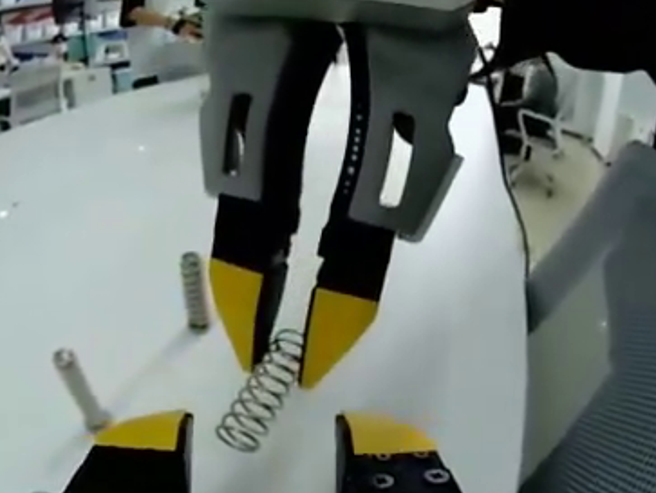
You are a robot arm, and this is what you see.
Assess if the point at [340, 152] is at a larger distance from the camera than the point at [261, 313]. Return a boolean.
true
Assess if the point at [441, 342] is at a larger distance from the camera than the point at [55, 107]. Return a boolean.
false
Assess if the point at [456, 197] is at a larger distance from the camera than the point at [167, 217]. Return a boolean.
true
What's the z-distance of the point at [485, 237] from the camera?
about 38.9 cm
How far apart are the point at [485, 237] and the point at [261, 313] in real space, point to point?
about 32.4 cm
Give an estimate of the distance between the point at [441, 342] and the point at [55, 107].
about 304.0 cm
